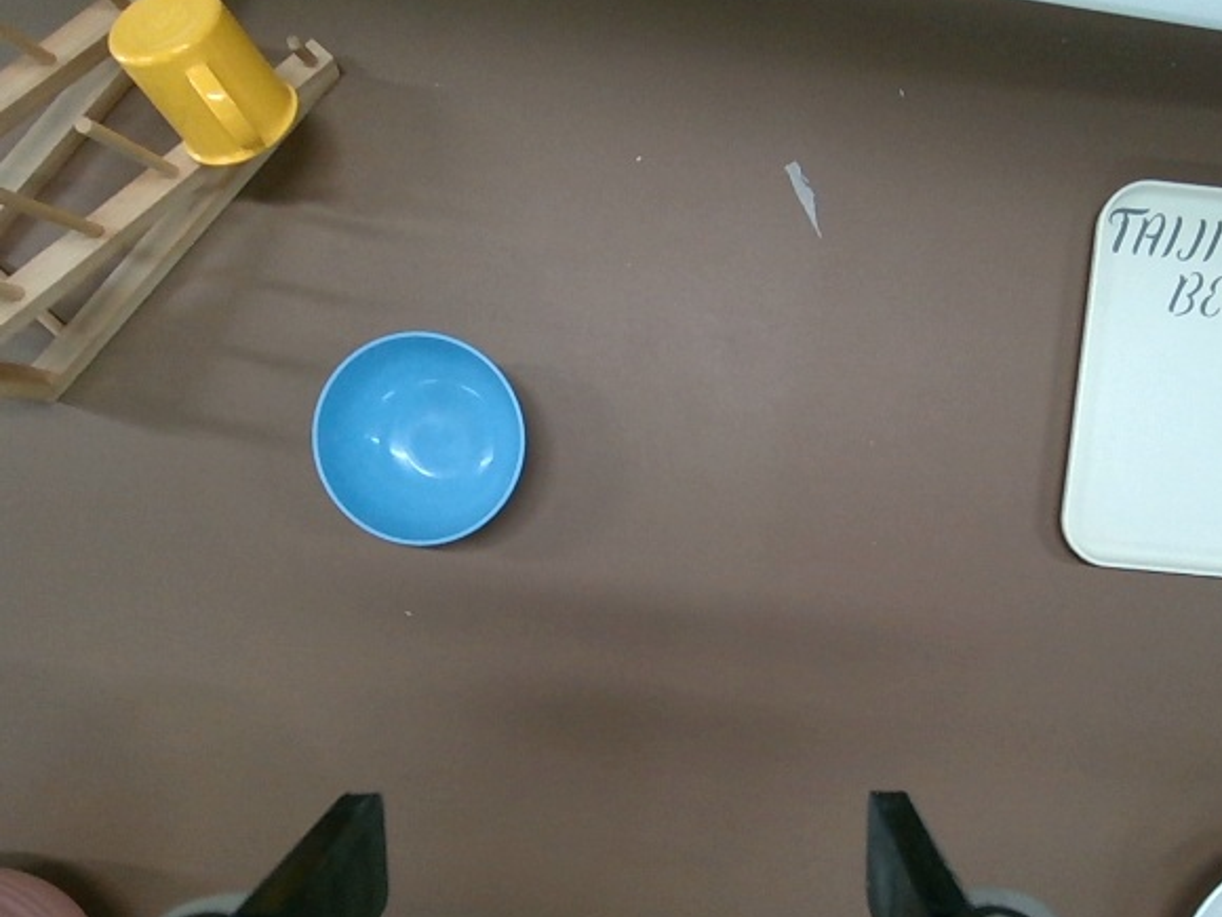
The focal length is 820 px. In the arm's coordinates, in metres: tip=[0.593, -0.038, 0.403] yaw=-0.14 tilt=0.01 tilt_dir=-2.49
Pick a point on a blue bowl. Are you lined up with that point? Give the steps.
Blue bowl: pixel (418, 422)
Where the gripper would land: (670, 534)
Offset right in the picture ≈ -0.168 m
Offset up in the picture ≈ 0.081 m
Picture right, in the arm's axes = (cos(yaw), sin(yaw)) = (cos(-0.14), sin(-0.14)) = (0.990, -0.140)
Picture up, in the arm's axes = (-sin(yaw), cos(yaw)) = (0.140, 0.990)
Move = offset right × picture right + offset up × picture up = -0.168 × (0.990, -0.140) + 0.081 × (0.140, 0.990) = (-0.155, 0.104) m
Target = tip + move = (0.593, -0.038) + (-0.155, 0.104) = (0.438, 0.066) m
Length of the move = √((-0.155)² + 0.104²) = 0.187 m
Lined up (within 0.02 m)? 0.187 ≥ 0.02, so no
